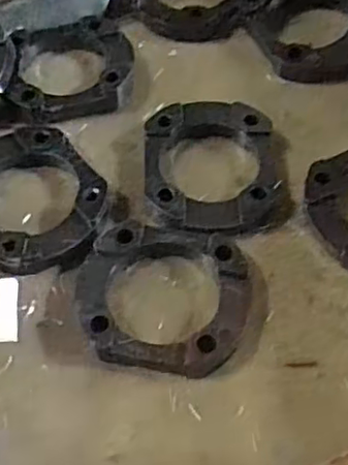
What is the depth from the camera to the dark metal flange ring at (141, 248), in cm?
22.1
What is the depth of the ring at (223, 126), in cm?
24.8
